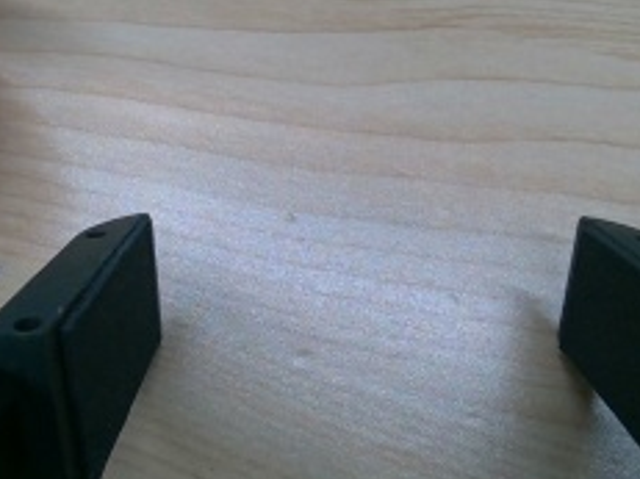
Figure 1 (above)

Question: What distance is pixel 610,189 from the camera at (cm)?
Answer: about 12 cm

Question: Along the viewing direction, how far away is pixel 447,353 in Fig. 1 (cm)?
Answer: about 10 cm

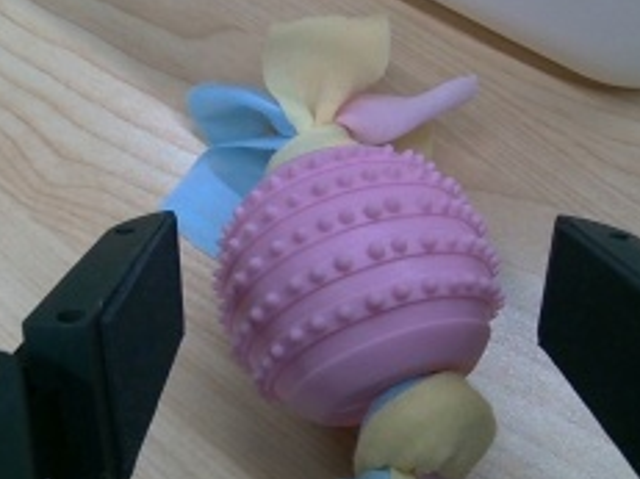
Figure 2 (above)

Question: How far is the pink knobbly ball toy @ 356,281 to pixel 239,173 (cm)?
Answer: about 7 cm

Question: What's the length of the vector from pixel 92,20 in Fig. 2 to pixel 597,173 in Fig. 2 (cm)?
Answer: about 16 cm

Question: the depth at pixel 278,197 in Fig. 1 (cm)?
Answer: about 12 cm

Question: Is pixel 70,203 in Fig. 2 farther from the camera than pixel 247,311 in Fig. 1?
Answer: yes

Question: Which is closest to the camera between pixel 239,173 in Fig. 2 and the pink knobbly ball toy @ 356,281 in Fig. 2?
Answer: the pink knobbly ball toy @ 356,281 in Fig. 2

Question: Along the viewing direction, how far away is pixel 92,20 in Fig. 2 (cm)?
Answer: about 19 cm

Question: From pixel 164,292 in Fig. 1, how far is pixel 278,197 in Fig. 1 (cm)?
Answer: about 3 cm

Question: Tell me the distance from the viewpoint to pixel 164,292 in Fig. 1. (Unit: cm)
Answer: about 11 cm

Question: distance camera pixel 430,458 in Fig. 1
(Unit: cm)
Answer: about 9 cm

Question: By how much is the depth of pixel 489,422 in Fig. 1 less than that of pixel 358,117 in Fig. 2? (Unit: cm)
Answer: 5 cm

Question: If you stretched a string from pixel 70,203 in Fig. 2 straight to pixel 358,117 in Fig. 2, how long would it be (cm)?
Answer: about 8 cm

